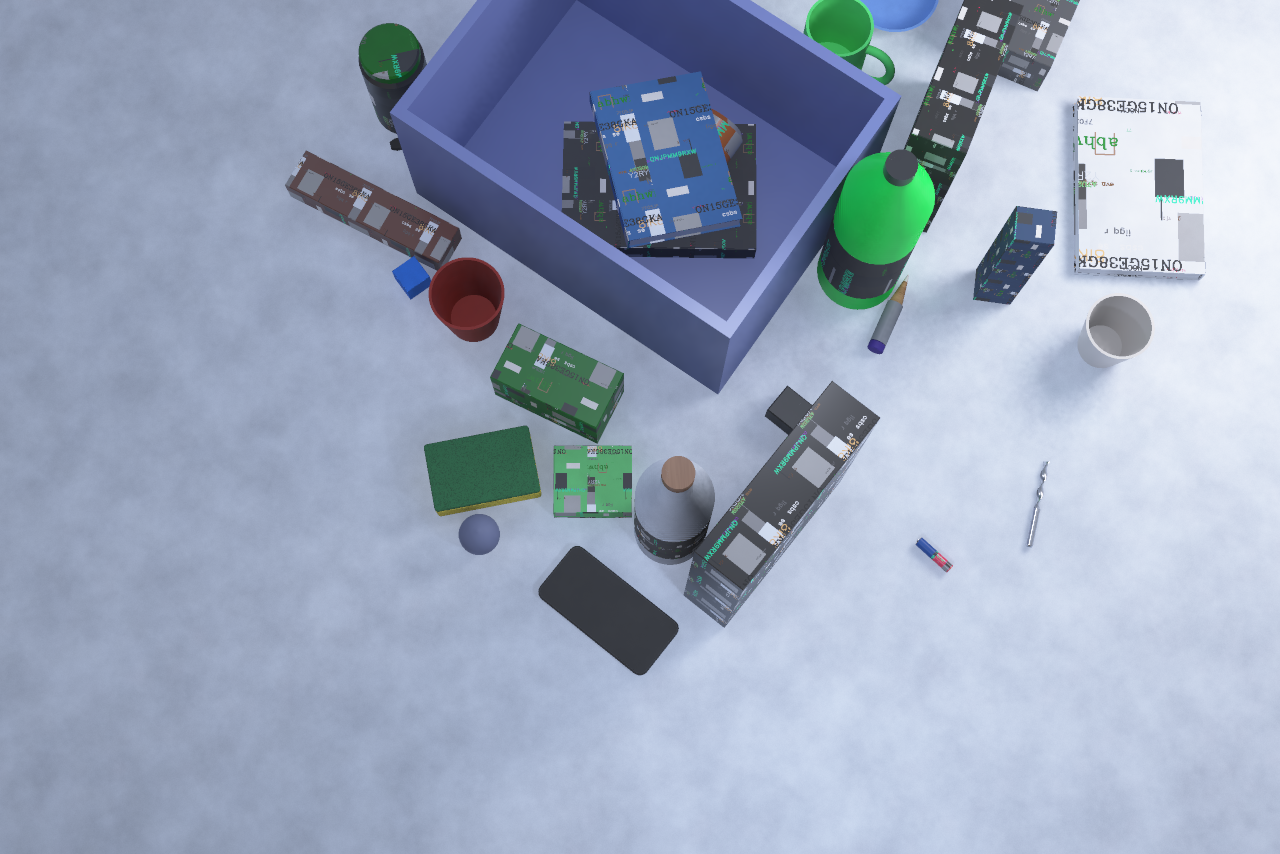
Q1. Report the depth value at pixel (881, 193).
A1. 5.2 feet

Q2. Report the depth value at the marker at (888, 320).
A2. 6.0 feet

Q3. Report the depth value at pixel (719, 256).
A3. 6.1 feet

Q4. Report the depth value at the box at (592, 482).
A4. 5.8 feet

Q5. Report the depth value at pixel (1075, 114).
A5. 6.2 feet

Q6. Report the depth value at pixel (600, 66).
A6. 6.3 feet

